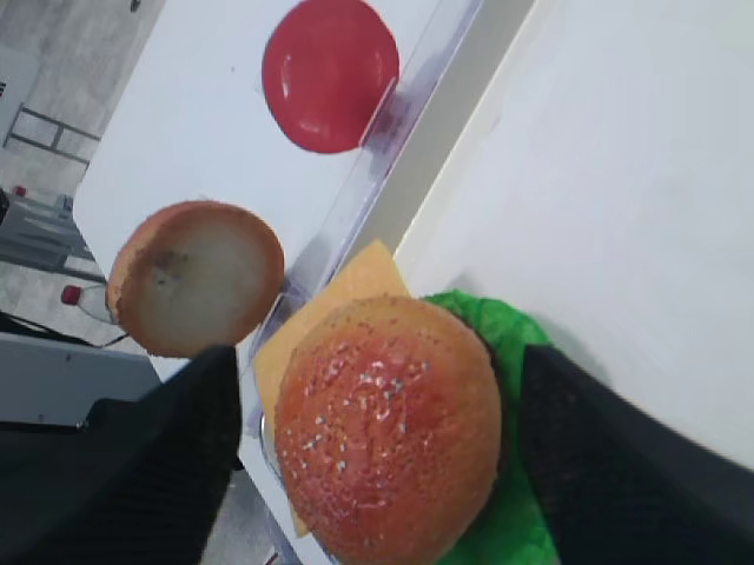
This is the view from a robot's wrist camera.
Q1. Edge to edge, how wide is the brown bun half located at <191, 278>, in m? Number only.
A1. 0.092

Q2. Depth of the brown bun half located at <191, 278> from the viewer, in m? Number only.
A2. 0.315

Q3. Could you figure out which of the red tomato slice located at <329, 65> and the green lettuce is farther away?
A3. red tomato slice

